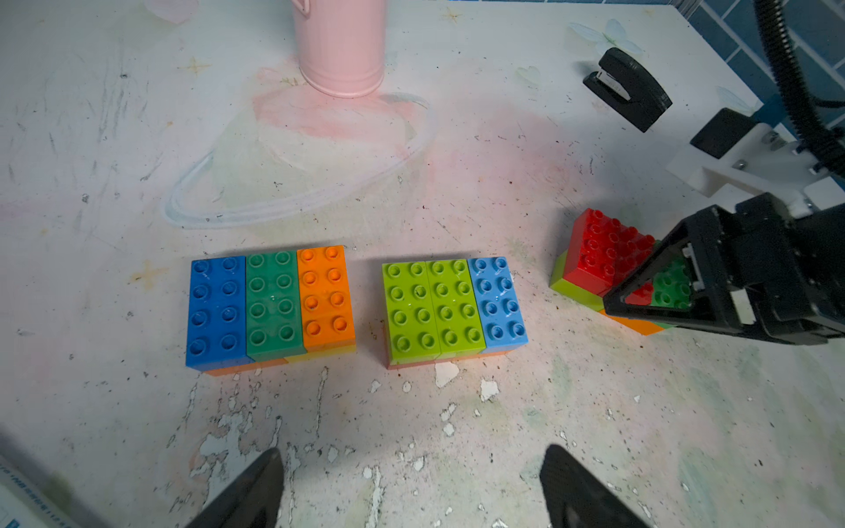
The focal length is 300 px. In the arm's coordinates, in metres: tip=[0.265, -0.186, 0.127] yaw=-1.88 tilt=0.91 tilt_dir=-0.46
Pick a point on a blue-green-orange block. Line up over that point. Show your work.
Blue-green-orange block: at (270, 301)
Going straight down, the gripper lands at: (380, 438)
Gap right in the image ~ -0.076 m
Gap up in the image ~ 0.074 m
Image right, in the arm's axes = (cos(yaw), sin(yaw)) = (cos(-1.88), sin(-1.88)) = (-0.304, -0.953)
Image up, in the arm's axes = (-sin(yaw), cos(yaw)) = (0.953, -0.304)
Move = gap right * image right + gap up * image up = -0.076 * (-0.304, -0.953) + 0.074 * (0.953, -0.304) = (0.094, 0.050) m
Target = tip + move = (0.265, -0.186) + (0.094, 0.050) = (0.359, -0.136) m
Distance to move = sqrt(0.094**2 + 0.050**2) = 0.106 m
Lined up before moving (within 0.02 m)? 0.106 >= 0.02, so no
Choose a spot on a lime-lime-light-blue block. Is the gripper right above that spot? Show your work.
Lime-lime-light-blue block: at (450, 306)
Going straight down, the gripper lands at: (380, 438)
Gap right in the image ~ 0.042 m
Gap up in the image ~ 0.076 m
Image right, in the arm's axes = (cos(yaw), sin(yaw)) = (cos(-1.88), sin(-1.88)) = (-0.304, -0.953)
Image up, in the arm's axes = (-sin(yaw), cos(yaw)) = (0.953, -0.304)
Move = gap right * image right + gap up * image up = 0.042 * (-0.304, -0.953) + 0.076 * (0.953, -0.304) = (0.060, -0.063) m
Target = tip + move = (0.265, -0.186) + (0.060, -0.063) = (0.325, -0.249) m
Distance to move = sqrt(0.060**2 + (-0.063)**2) = 0.087 m
Lined up (within 0.02 m)? 0.087 >= 0.02, so no
